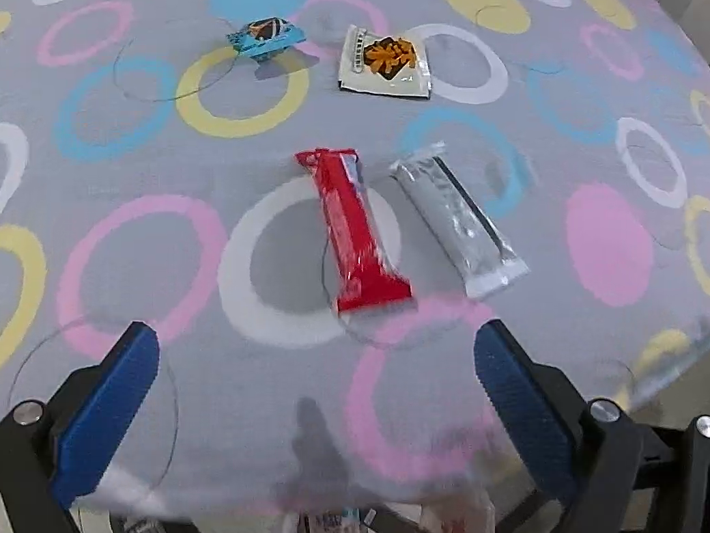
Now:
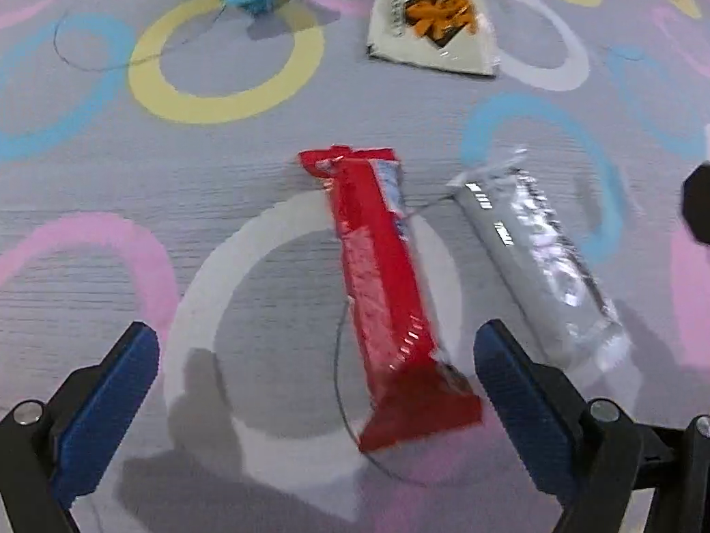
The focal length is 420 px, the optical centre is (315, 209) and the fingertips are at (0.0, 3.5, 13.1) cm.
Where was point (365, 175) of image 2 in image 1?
[336, 164]
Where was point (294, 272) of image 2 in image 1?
[295, 222]
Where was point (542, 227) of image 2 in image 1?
[451, 191]
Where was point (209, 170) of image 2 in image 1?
[239, 166]
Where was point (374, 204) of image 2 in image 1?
[341, 179]
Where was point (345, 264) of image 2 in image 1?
[325, 214]
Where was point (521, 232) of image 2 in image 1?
[437, 195]
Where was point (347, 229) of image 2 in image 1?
[325, 192]
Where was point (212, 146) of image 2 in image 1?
[239, 151]
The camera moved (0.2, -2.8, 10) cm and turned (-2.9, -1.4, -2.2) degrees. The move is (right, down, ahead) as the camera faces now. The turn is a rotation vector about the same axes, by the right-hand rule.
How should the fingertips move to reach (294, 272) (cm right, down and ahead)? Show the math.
In image 1: (295, 222)
Lens distortion: small
Without the rotation = (295, 222) rotated by (2.9, 1.4, 2.2) degrees = (305, 200)
Disparity in y = 200 - 272 = -72 px
Pixels from centre = 200 - 209 = -9 px
Depth = (focal length × move down - pixels from centre × move ahead) / disparity = (420 × (-2.8) - (-9) × 10) / (-72) = (-1176 - (-90)) / (-72) = -1086 / (-72) = 15.1 cm
Right of the camera = (x - centre x) × depth / focal length = (294 - 315) × 15.1 / 420 = -0.8 cm
Down from the camera = (y - centre y) × depth / focal length = (272 - 209) × 15.1 / 420 = 2.3 cm
From the fingertips = (right, down, depth) - fingertips = (-0.8, 2.3, 15.1) - (0.0, 3.5, 13.1) = (-0.8, -1.2, 2.0) cm
If I closed now, would that point be between the fingertips? no
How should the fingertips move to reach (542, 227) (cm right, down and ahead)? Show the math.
In image 1: (451, 191)
Lens distortion: too large to triangulate
Depth ≈ 15.0 cm
Right of the camera ≈ 9.0 cm
Down from the camera ≈ 0.7 cm
From the fingertips = (right, down, depth) - fingertips = (9.0, 0.7, 15.0) - (0.0, 3.5, 13.1) = (9.0, -2.8, 1.9) cm
If I closed now, would that point be between the fingertips? no
